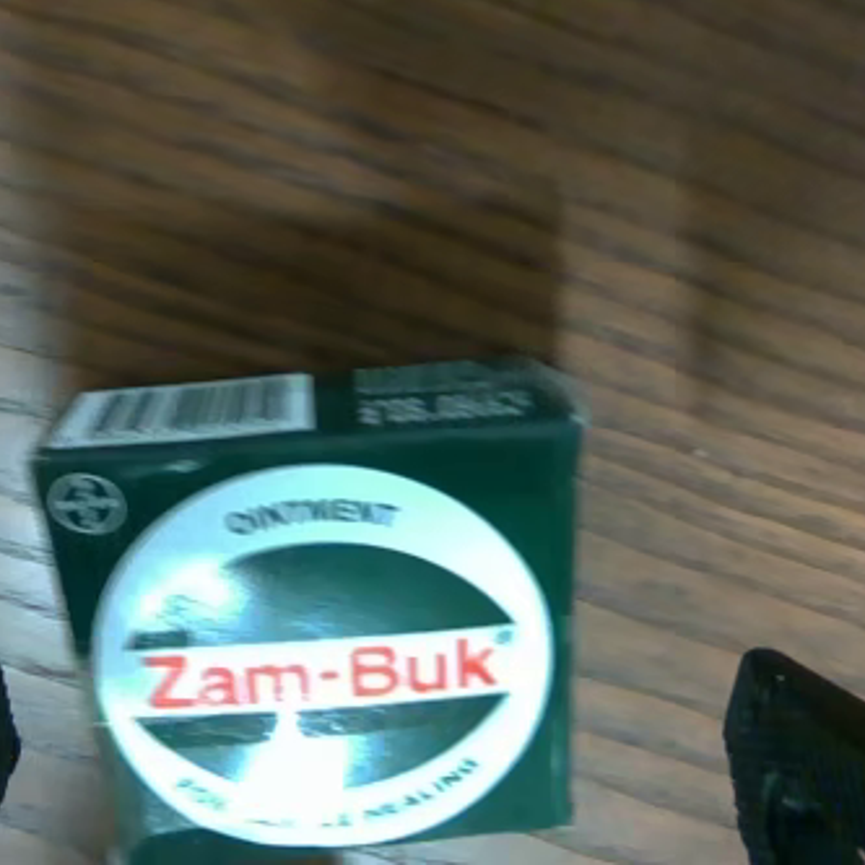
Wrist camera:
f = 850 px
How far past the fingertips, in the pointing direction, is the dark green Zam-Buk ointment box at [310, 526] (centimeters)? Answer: 1.0cm
